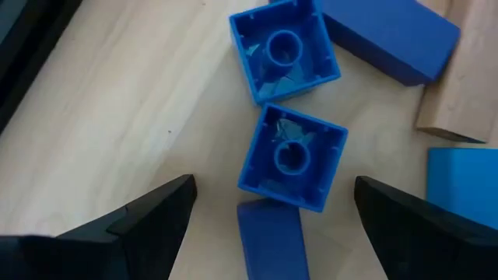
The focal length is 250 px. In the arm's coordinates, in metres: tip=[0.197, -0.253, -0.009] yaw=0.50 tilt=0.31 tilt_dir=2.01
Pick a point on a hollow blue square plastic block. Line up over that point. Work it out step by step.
Hollow blue square plastic block: at (292, 158)
Where the gripper would land: (274, 184)
Gap right in the picture ≈ 0.006 m
Gap up in the picture ≈ 0.013 m
Picture right, in the arm's axes = (cos(yaw), sin(yaw)) = (cos(0.50), sin(0.50)) = (0.878, 0.479)
Picture up, in the arm's axes = (-sin(yaw), cos(yaw)) = (-0.479, 0.878)
Move = gap right * picture right + gap up * picture up = 0.006 * (0.878, 0.479) + 0.013 * (-0.479, 0.878) = (-0.001, 0.014) m
New position = tip + move = (0.197, -0.253) + (-0.001, 0.014) = (0.196, -0.239) m
Length of the move = sqrt((-0.001)^2 + 0.014^2) = 0.014 m
Already lined up (within 0.02 m)? 0.014 < 0.02, so yes
